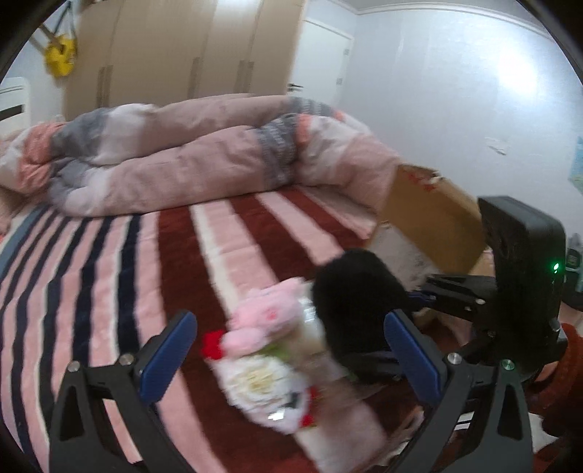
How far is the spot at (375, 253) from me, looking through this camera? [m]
0.312

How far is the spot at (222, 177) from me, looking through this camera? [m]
0.443

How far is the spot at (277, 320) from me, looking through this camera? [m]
0.188

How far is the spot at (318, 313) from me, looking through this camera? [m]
0.143

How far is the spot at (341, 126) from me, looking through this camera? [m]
0.489

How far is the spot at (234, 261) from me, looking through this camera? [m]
0.313

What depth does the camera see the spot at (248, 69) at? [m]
1.502

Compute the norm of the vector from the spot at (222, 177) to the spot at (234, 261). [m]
0.222

